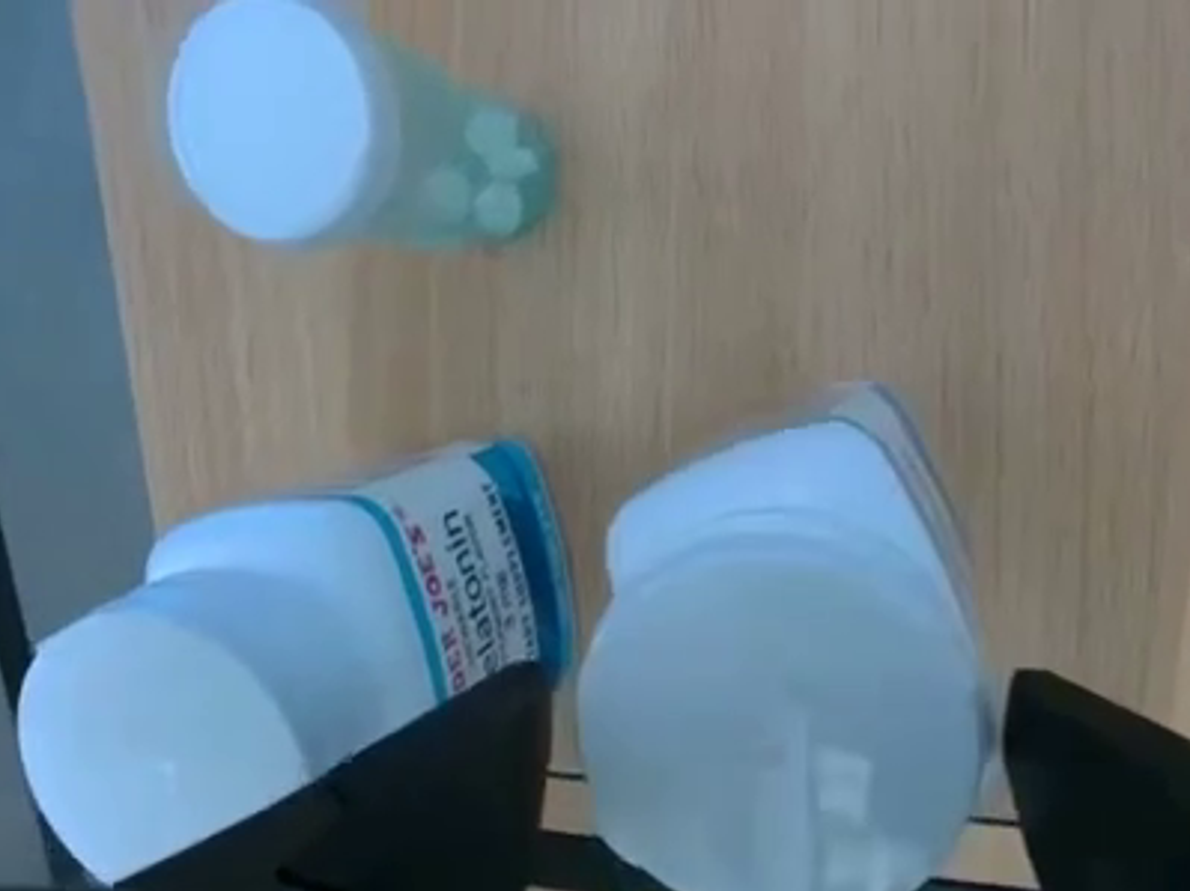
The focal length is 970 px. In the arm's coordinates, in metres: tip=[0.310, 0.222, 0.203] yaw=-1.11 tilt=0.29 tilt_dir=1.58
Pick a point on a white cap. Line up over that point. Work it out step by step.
White cap: pixel (782, 674)
Going straight down, the gripper lands at: (784, 712)
Gap right in the image ≈ 0.003 m
Gap up in the image ≈ 0.012 m
Image right, in the arm's axes = (cos(yaw), sin(yaw)) = (cos(-1.11), sin(-1.11)) = (0.445, -0.896)
Image up, in the arm's axes = (-sin(yaw), cos(yaw)) = (0.896, 0.445)
Move = gap right × image right + gap up × image up = 0.003 × (0.445, -0.896) + 0.012 × (0.896, 0.445) = (0.012, 0.003) m
Target = tip + move = (0.310, 0.222) + (0.012, 0.003) = (0.322, 0.225) m
Length of the move = √(0.012² + 0.003²) = 0.012 m
Lined up before the move (within 0.02 m)? 0.012 < 0.02, so yes
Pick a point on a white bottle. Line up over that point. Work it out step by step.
White bottle: pixel (332, 606)
Going straight down, the gripper lands at: (784, 712)
Gap right in the image ≈ -0.055 m
Gap up in the image ≈ 0.011 m
Image right, in the arm's axes = (cos(yaw), sin(yaw)) = (cos(-1.11), sin(-1.11)) = (0.445, -0.896)
Image up, in the arm's axes = (-sin(yaw), cos(yaw)) = (0.896, 0.445)
Move = gap right × image right + gap up × image up = -0.055 × (0.445, -0.896) + 0.011 × (0.896, 0.445) = (-0.015, 0.054) m
Target = tip + move = (0.310, 0.222) + (-0.015, 0.054) = (0.295, 0.276) m
Length of the move = √((-0.015)² + 0.054²) = 0.056 m
Lined up before the move (within 0.02 m)? 0.056 ≥ 0.02, so no
